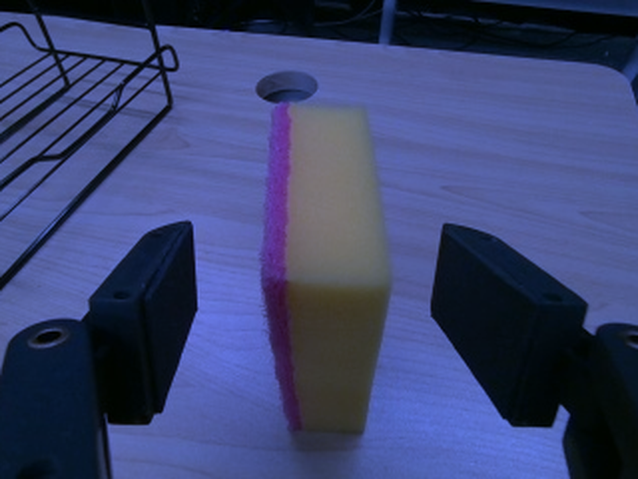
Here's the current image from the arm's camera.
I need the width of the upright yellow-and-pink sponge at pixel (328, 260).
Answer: 0.029 m
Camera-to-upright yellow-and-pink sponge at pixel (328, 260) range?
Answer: 0.097 m
